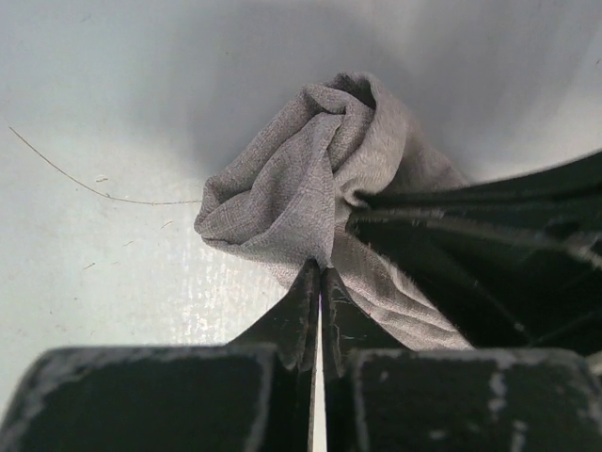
Q1. Which of the surface at (342, 185) and the surface at (531, 126) is at the greater distance from the camera?
A1. The surface at (531, 126).

Q2. Which of the surface at (39, 46) and the surface at (564, 79) is at the greater distance from the camera?
A2. The surface at (564, 79).

Q3. Which of the surface at (595, 415) and the surface at (8, 350) is at the greater distance from the camera?
A3. The surface at (8, 350).

